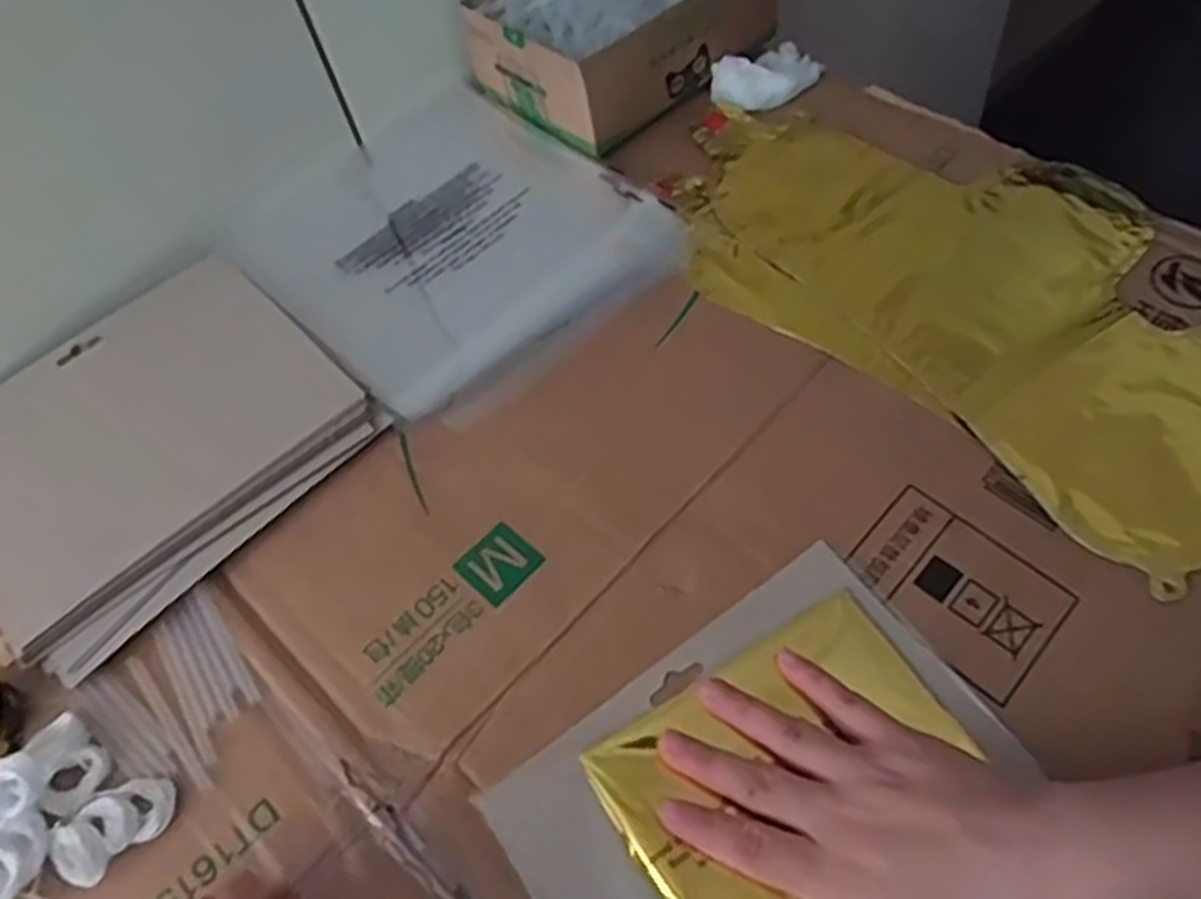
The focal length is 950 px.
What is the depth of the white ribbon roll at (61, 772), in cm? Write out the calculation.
Edges: (37, 806), (106, 749)
True size ≈ 3.9 cm
Apparent size = √((106 - 37)² + (806 - 749)²) = 89 px
Depth = focal length × true size / apparent size = 950 × 3.9 / 89 = 41.6 cm
